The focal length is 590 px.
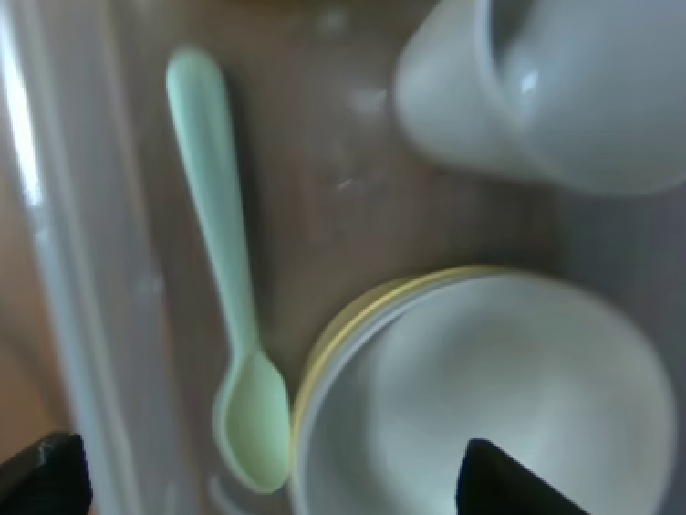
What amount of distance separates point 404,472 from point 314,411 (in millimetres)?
72

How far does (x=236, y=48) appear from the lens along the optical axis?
21.1cm

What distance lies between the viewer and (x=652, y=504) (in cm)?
19.8

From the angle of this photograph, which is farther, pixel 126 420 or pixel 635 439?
pixel 126 420

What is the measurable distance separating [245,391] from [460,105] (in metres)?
0.128

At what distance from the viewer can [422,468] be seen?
23.4cm

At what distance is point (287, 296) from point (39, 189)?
100 mm

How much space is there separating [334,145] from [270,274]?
0.055m

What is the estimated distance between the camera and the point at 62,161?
201 mm

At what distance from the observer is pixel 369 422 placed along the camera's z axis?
22.9 centimetres

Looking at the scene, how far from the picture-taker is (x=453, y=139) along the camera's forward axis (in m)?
0.187

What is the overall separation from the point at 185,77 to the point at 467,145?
9.8 centimetres

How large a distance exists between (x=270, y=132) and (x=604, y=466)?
15.8 cm

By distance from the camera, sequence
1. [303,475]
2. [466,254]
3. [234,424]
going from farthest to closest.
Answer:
[466,254]
[234,424]
[303,475]

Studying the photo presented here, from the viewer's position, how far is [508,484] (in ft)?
0.265

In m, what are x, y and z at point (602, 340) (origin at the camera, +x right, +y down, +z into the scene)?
(0.077, 0.025, 0.189)

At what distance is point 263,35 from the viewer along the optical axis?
0.697 ft

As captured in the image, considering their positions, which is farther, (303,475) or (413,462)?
(413,462)

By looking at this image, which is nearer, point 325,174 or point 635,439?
point 635,439

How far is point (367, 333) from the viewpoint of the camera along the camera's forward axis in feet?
0.566

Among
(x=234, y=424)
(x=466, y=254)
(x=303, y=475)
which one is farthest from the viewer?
(x=466, y=254)

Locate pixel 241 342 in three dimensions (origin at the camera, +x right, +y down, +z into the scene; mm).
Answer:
(-38, 32, 219)

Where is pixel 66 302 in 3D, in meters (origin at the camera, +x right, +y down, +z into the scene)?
(-0.103, 0.017, 0.209)
